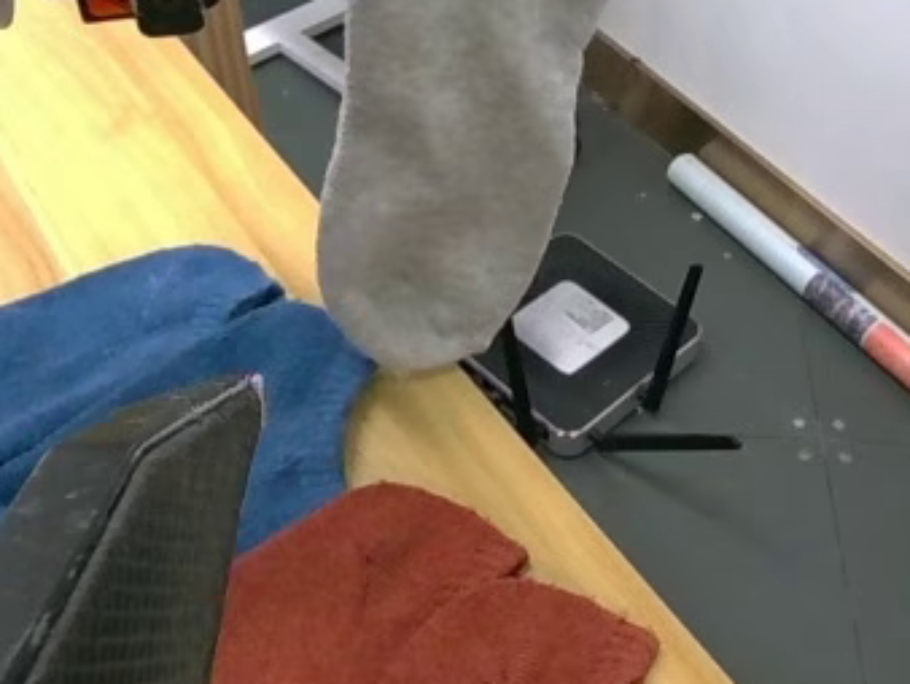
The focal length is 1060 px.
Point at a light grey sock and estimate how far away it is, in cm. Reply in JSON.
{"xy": [469, 30], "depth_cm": 28.4}
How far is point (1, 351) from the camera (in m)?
0.384
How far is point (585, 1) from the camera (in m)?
0.294
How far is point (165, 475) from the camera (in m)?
0.079
